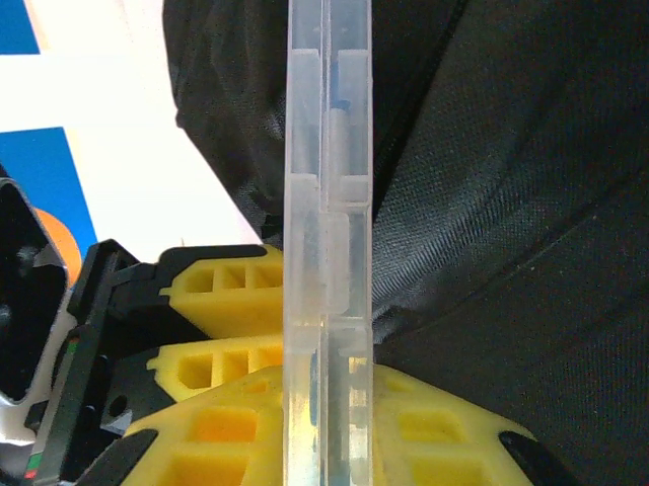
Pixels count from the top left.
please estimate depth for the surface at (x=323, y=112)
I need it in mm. 77 mm.
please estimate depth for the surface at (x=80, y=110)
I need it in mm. 636 mm.
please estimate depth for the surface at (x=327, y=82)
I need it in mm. 78 mm.
